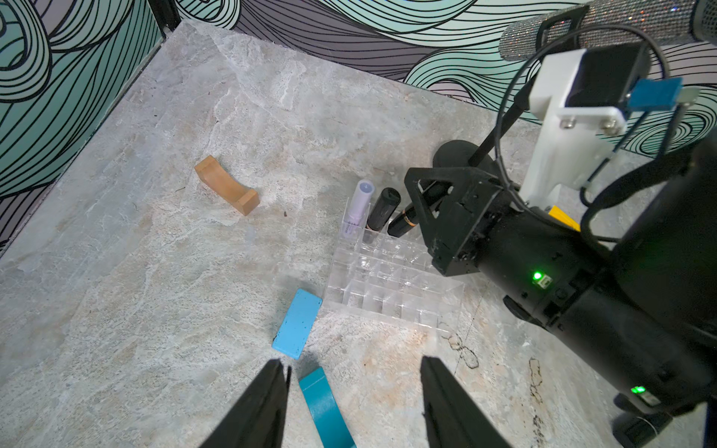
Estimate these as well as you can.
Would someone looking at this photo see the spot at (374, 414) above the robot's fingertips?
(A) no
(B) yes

(A) no

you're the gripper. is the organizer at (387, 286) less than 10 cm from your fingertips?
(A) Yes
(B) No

(B) No

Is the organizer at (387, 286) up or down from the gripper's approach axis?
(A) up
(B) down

(B) down

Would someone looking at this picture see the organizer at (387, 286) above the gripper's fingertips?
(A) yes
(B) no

(A) yes

